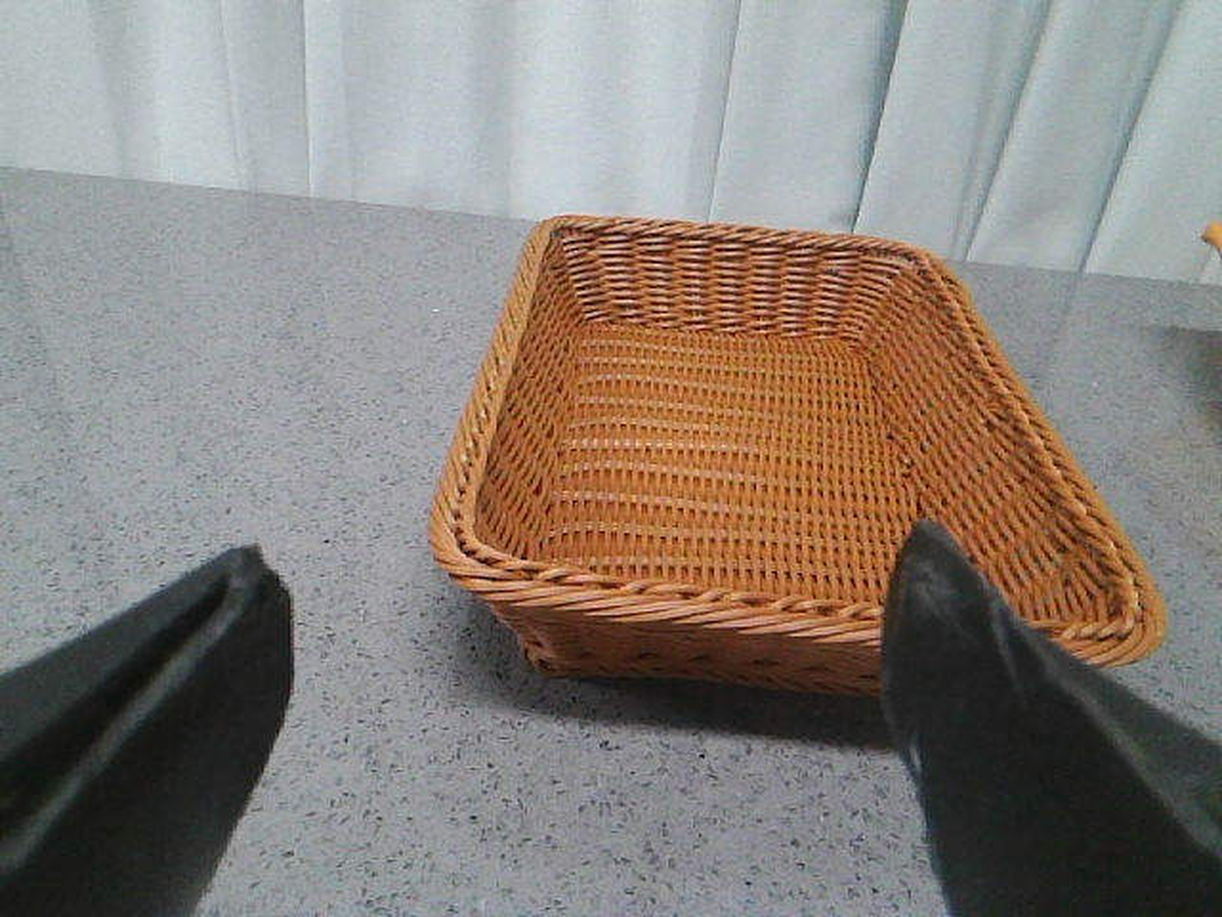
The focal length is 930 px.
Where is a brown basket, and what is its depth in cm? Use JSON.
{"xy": [715, 425], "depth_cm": 48.1}
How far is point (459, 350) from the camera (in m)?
0.550
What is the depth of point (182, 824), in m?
0.081
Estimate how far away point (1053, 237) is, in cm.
74.8
